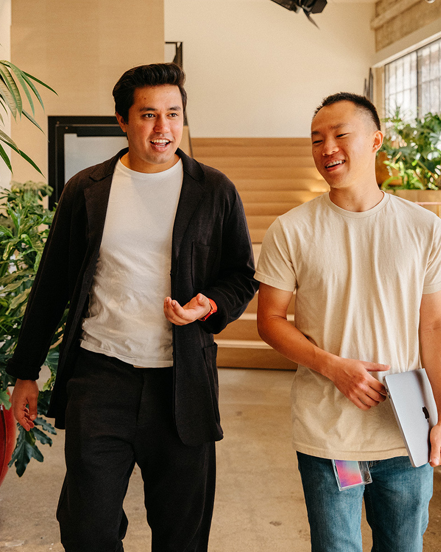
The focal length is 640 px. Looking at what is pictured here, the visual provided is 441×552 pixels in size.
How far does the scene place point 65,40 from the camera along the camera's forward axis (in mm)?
7572

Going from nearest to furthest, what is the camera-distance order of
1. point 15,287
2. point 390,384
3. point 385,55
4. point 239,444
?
point 390,384 < point 15,287 < point 239,444 < point 385,55

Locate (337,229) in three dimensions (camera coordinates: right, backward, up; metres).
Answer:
(0.27, -1.47, 0.11)

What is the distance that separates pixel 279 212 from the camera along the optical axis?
919 centimetres

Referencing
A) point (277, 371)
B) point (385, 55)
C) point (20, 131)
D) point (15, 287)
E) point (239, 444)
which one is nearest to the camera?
point (15, 287)

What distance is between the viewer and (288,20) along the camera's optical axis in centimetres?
1292

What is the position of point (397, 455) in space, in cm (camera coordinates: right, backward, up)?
(40, -142, -40)

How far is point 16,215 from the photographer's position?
2.72 meters

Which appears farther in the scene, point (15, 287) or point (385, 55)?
point (385, 55)

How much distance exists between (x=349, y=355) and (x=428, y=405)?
0.67 ft

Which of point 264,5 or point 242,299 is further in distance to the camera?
point 264,5

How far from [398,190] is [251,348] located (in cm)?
458

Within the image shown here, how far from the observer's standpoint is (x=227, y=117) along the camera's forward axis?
43.0 feet

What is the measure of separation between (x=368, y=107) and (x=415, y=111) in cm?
1115

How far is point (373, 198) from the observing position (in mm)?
1481

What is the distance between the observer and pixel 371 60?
13.0m

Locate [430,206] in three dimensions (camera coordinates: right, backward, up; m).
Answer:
(2.79, -8.41, 0.93)

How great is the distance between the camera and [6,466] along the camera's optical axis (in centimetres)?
281

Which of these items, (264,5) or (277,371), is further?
(264,5)

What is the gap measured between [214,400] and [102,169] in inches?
26.8

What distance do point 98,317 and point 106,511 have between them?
1.59 feet

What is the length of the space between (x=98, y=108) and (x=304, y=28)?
6.96 meters

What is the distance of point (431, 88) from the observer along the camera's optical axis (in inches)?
436
